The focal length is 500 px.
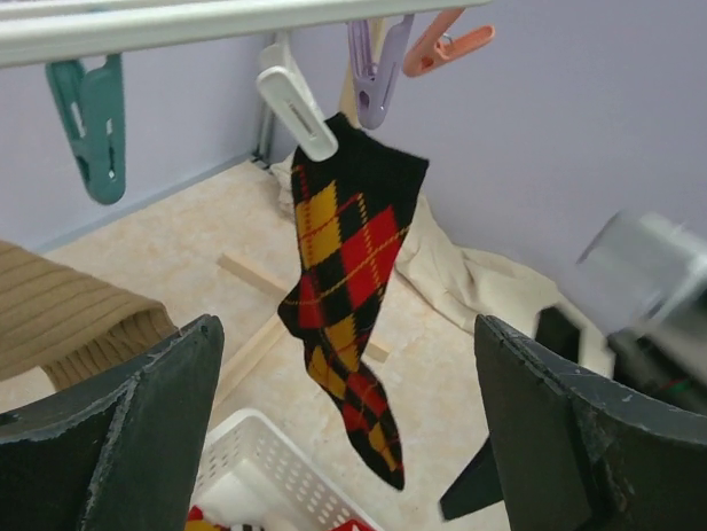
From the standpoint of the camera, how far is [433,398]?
63.5cm

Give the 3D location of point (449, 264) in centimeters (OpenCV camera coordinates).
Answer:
(15.1, -0.2, 78.0)

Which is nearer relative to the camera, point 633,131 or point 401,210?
point 401,210

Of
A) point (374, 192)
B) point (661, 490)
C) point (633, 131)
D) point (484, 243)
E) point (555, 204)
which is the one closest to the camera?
point (661, 490)

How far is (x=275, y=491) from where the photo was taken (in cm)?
49.9

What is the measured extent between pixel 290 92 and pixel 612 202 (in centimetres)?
62.3

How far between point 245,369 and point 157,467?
506 millimetres

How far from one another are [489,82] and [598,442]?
2.306 ft

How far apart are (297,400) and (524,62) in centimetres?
53.0

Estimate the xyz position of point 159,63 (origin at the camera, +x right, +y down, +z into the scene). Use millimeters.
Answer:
(-272, -283, 685)

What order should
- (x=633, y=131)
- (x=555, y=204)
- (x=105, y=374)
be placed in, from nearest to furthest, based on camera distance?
1. (x=105, y=374)
2. (x=633, y=131)
3. (x=555, y=204)

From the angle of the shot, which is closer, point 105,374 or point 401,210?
point 105,374

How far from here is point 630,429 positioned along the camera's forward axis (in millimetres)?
68

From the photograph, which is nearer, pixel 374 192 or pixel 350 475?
pixel 374 192

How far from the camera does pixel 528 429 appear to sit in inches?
4.11

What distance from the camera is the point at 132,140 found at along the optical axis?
715 millimetres

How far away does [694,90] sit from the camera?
1.885 ft

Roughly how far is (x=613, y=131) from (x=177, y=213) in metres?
0.634

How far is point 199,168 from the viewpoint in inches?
34.20

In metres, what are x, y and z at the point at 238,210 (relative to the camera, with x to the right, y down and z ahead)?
(-0.188, -0.090, 0.809)

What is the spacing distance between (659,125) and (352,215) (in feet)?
1.876

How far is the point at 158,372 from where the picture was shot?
0.099 metres

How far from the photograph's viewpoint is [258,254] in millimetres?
748
